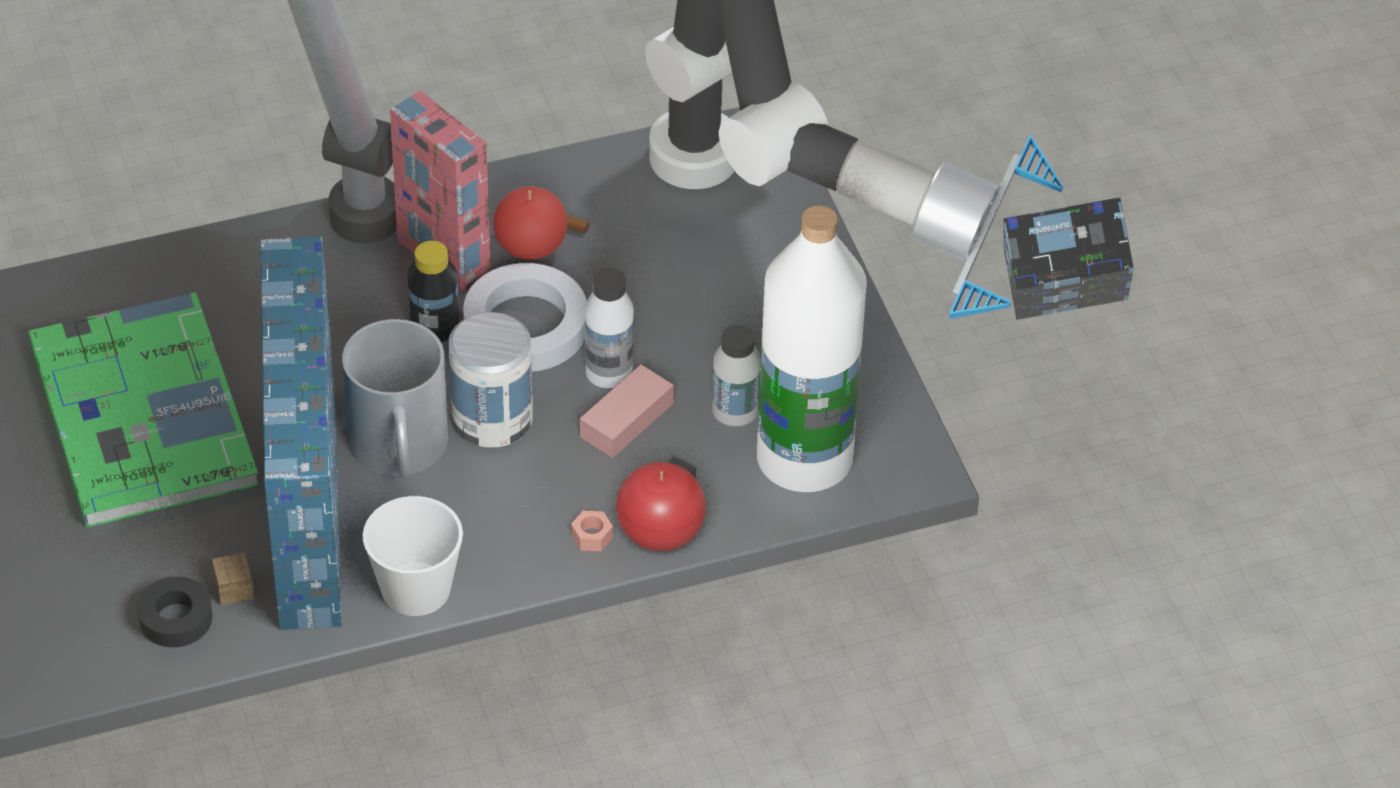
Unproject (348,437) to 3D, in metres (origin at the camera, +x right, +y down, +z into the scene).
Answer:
(-0.320, 0.040, 3.453)

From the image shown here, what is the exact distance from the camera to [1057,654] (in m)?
4.174

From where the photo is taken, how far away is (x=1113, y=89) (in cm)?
476.6

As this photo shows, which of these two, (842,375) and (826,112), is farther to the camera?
(826,112)

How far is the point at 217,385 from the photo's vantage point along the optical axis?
3480mm

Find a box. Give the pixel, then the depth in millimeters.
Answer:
(300, 433), 3196 millimeters

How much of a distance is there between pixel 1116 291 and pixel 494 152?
1.489 metres

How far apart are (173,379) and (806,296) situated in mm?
624

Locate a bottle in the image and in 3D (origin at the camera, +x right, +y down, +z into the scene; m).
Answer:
(736, 377), at (0.033, -0.015, 3.433)

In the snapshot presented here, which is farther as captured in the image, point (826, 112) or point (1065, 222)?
point (826, 112)

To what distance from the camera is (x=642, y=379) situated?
11.427 ft

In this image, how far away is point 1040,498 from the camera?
432.1 centimetres

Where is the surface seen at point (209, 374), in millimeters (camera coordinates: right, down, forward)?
(-451, -18, 3489)

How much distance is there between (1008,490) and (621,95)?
2.556 ft

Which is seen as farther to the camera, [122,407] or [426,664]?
[426,664]

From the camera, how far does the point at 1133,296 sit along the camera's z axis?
4.532 meters

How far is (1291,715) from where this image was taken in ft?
13.535

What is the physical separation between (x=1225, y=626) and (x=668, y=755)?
25.34 inches

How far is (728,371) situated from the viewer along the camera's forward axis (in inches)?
135.10
